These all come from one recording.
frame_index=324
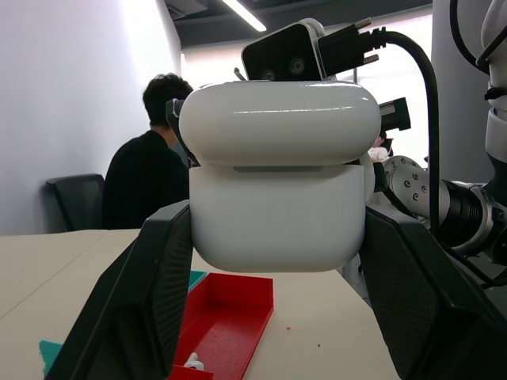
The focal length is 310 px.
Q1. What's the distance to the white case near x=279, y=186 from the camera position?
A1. It's about 0.08 meters away.

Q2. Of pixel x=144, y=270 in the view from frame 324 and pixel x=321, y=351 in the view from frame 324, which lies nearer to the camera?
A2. Pixel x=144, y=270 in the view from frame 324 is the nearer one.

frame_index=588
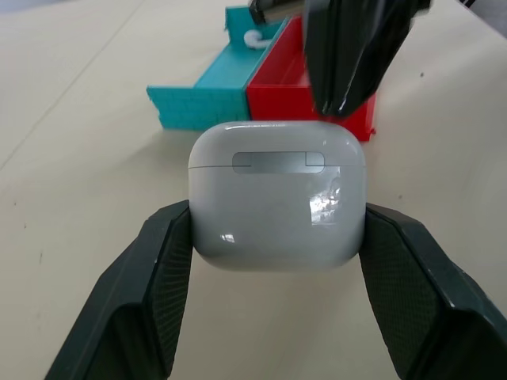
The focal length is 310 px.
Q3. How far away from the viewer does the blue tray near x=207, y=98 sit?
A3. Close to 0.24 meters.

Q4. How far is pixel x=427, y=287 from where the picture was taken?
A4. That's 0.06 meters.

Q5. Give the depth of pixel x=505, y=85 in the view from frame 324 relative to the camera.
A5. Its depth is about 0.26 meters.

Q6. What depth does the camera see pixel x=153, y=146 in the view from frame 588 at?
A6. I'd estimate 0.27 meters.

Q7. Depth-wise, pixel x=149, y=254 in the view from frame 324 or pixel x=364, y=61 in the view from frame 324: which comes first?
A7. Pixel x=149, y=254 in the view from frame 324 is nearer.

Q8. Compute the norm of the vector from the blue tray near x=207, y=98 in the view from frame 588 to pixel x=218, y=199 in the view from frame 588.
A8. Close to 0.18 meters.

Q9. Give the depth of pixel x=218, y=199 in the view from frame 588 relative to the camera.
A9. 0.09 meters or so.

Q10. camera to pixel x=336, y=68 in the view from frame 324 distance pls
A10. 0.17 meters from the camera.

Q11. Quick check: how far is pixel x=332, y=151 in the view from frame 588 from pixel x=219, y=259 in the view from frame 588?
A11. About 0.04 meters, straight-line.

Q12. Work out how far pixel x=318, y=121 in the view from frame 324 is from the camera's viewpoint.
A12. Looks like 0.07 meters.

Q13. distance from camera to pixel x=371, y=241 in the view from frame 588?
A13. I'd estimate 0.09 meters.

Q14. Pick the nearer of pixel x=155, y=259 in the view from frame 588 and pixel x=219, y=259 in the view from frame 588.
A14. That's pixel x=155, y=259 in the view from frame 588.

